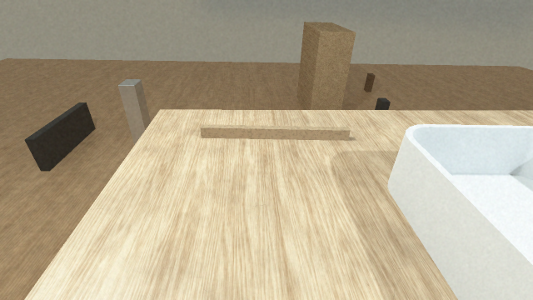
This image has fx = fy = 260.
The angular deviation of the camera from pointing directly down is 58 deg.
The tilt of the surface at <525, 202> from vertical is 90 deg.
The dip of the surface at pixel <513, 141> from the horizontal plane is 90 deg.
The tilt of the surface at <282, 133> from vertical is 2 deg.
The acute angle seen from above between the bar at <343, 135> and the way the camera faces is 88 deg.
